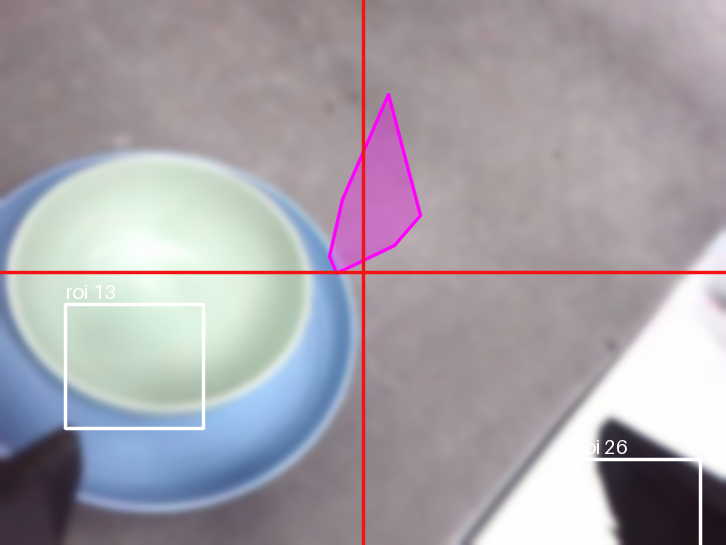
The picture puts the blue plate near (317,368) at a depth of 0.374 meters.
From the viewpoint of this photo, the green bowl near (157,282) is 0.378 meters away.
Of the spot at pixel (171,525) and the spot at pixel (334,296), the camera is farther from the spot at pixel (334,296).
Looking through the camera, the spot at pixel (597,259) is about 0.502 meters away.
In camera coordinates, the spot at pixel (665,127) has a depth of 0.613 meters.
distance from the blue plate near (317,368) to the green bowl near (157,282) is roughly 0.099 meters
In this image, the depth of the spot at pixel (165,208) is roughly 0.380 meters.
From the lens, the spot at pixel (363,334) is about 0.413 meters away.
